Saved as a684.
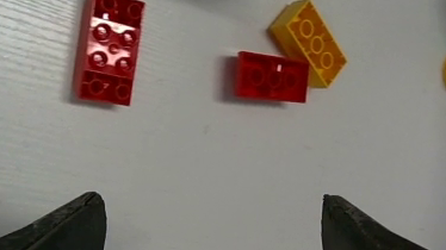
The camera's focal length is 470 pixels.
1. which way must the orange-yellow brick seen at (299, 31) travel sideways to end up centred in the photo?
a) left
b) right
a) left
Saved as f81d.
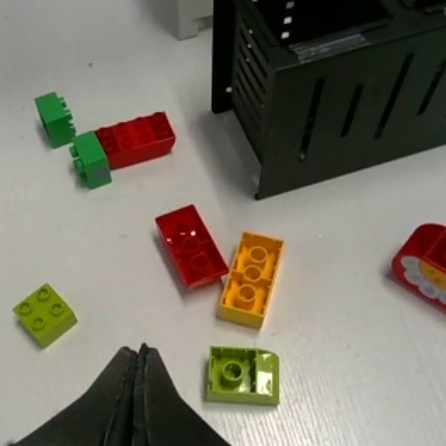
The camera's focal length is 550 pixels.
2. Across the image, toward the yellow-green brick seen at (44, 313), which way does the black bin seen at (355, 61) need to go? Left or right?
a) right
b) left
b) left
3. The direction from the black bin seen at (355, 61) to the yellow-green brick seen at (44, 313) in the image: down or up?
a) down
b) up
a) down
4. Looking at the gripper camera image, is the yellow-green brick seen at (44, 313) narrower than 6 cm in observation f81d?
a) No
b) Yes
b) Yes
